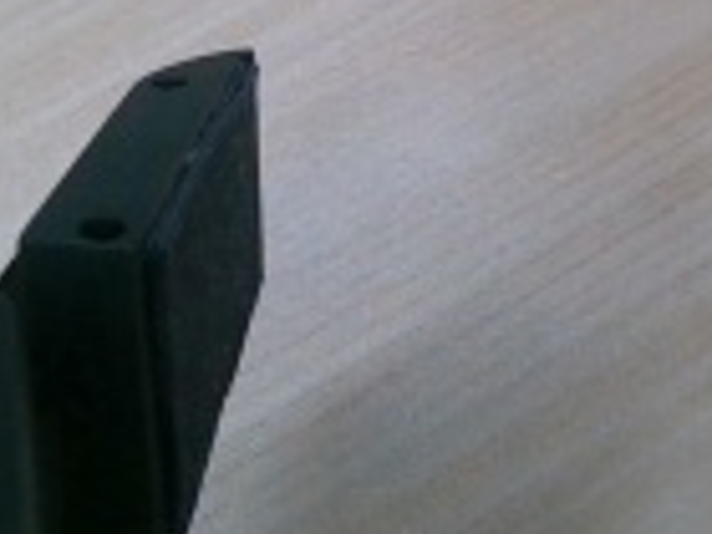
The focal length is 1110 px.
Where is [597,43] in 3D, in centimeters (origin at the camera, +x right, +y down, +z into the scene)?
(3.3, -3.1, 14.7)

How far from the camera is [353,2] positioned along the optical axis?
152mm

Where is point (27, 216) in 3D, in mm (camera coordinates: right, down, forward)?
(-40, -7, 140)

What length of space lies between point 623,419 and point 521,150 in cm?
3.7

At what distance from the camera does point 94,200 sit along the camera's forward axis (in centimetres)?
8.1

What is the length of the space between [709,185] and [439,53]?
40 mm

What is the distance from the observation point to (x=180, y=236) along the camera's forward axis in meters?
0.080

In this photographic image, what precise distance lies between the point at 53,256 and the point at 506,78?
84mm

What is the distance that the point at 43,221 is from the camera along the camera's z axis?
78mm

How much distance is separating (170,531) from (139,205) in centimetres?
2.4

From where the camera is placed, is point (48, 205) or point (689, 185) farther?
point (689, 185)

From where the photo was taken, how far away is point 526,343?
0.131 meters

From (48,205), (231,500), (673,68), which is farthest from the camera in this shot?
(673,68)

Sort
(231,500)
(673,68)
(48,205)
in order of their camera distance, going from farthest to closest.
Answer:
1. (673,68)
2. (231,500)
3. (48,205)

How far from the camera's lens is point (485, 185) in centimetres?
13.9

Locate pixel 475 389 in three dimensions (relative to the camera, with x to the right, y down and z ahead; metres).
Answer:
(0.014, 0.014, 0.129)

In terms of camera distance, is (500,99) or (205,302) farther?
(500,99)

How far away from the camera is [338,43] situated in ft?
0.488

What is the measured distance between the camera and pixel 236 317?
0.101 m

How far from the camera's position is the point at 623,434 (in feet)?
0.412

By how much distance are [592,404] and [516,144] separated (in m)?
0.035

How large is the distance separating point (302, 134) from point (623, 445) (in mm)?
55
